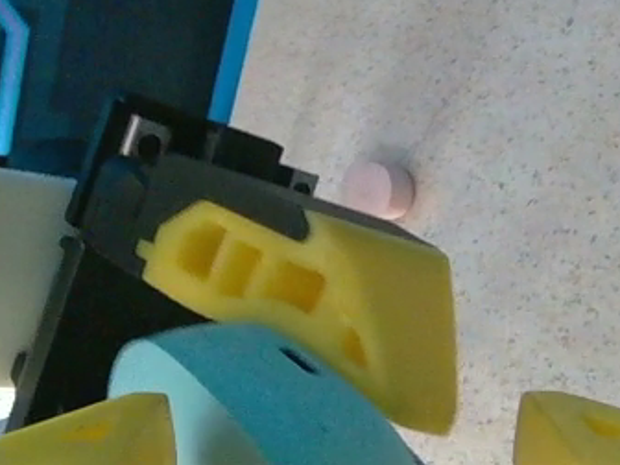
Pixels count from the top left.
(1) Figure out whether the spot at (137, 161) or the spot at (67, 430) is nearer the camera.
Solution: the spot at (67, 430)
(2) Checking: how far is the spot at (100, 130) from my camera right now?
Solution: 0.167 m
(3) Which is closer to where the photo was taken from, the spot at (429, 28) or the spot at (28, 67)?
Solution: the spot at (429, 28)
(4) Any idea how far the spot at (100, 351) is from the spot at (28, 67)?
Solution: 0.627 m
